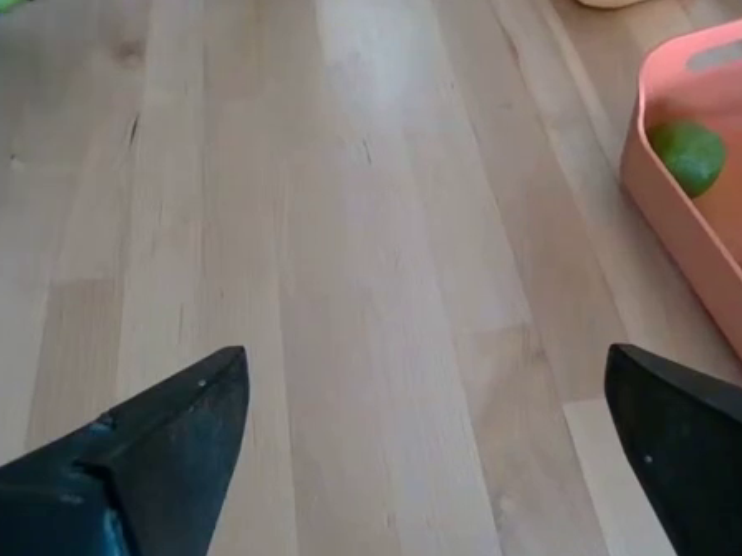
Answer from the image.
1. Which vertical rule-of-thirds line is the lime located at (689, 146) nearer to: left or right?
right
2. Is there more horizontal room between the lime and the right edge of the photo than between it and the left edge?
no
